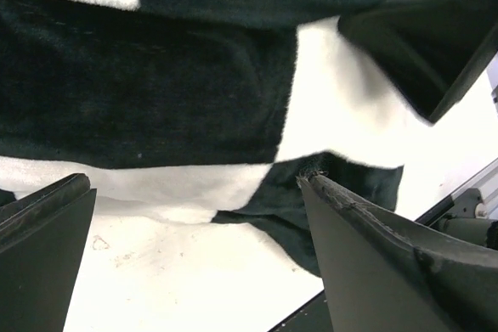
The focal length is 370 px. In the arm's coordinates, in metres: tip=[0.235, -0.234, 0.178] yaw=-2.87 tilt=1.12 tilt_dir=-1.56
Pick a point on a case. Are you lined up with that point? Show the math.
Case: at (126, 94)
Spot straight below the gripper: (149, 186)
Error right in the image: about -0.024 m
Error up in the image: about 0.041 m
Image right, in the arm's axes = (cos(yaw), sin(yaw)) = (cos(-2.87), sin(-2.87)) = (-0.963, -0.268)
Image up, in the arm's axes = (-sin(yaw), cos(yaw)) = (0.268, -0.963)
Move = error right * image right + error up * image up = -0.024 * (-0.963, -0.268) + 0.041 * (0.268, -0.963) = (0.034, -0.033) m
New position = tip + move = (0.235, -0.234) + (0.034, -0.033) = (0.269, -0.267) m
Distance to move = sqrt(0.034^2 + (-0.033)^2) = 0.047 m
Lined up (within 0.02 m)? 0.047 >= 0.02, so no
